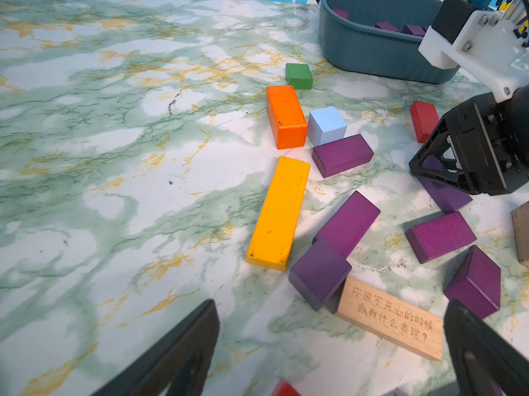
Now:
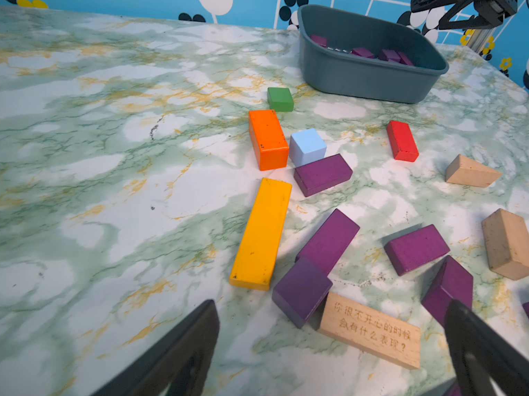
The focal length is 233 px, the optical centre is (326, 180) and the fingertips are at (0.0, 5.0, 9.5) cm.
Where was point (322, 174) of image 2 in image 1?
[342, 154]
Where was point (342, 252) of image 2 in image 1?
[361, 236]
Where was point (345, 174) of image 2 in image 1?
[365, 155]
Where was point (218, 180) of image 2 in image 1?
[235, 157]
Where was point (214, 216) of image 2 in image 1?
[231, 193]
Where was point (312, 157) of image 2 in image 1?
[331, 136]
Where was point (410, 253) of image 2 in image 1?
[433, 240]
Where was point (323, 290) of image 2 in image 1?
[342, 273]
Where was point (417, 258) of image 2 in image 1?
[441, 246]
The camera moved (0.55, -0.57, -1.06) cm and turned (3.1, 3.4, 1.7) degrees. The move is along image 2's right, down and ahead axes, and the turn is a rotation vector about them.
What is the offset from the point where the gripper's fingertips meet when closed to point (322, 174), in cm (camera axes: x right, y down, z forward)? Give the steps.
In image 1: (342, 154)
Lens distortion: small
With the camera's turn undone = (342, 154) rotated by (-3.1, -3.4, -1.7) degrees = (328, 166)
Shift in y = 166 - 174 = -8 px, too small to triangulate
Depth by eye: about 24.8 cm
Right of the camera = (x - centre x) * depth / focal length = (322 - 326) * 24.8 / 233 = -0.4 cm
Down from the camera = (y - centre y) * depth / focal length = (174 - 180) * 24.8 / 233 = -0.6 cm
From the fingertips = (right, down, depth) - fingertips = (-0.4, -0.6, 24.8) - (0.0, 5.0, 9.5) = (-0.4, -5.6, 15.3) cm
Between the fingers? no
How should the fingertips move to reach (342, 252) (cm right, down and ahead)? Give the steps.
In image 1: (361, 236)
Lens distortion: small
With the camera's turn undone = (361, 236) rotated by (-3.1, -3.4, -1.7) degrees = (349, 248)
Shift in x = 349 - 342 = 7 px, too small to triangulate
Depth by eye: about 20.3 cm
Right of the camera: about 1.4 cm
Down from the camera: about 6.0 cm
From the fingertips = (right, down, depth) - fingertips = (1.4, 6.0, 20.3) - (0.0, 5.0, 9.5) = (1.4, 1.0, 10.8) cm
Between the fingers? no
